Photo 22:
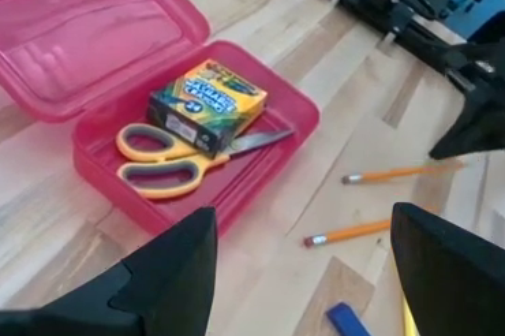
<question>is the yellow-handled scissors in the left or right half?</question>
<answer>left</answer>
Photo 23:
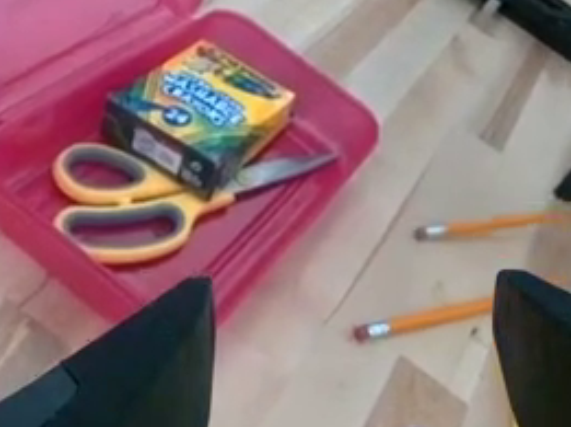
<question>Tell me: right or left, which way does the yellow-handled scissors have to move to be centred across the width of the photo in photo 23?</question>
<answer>right</answer>
